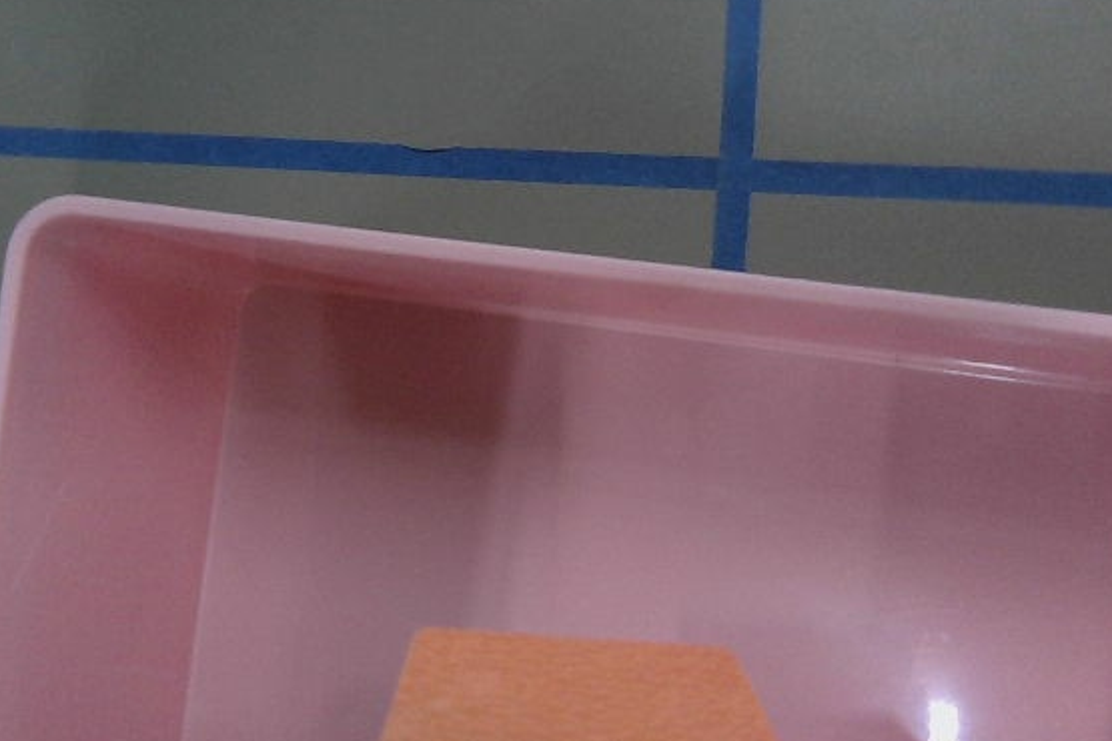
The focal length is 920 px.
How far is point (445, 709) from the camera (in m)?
0.131
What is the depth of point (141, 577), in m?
0.262
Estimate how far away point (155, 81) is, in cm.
30.2
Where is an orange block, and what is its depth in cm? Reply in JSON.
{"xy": [509, 727], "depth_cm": 12.6}
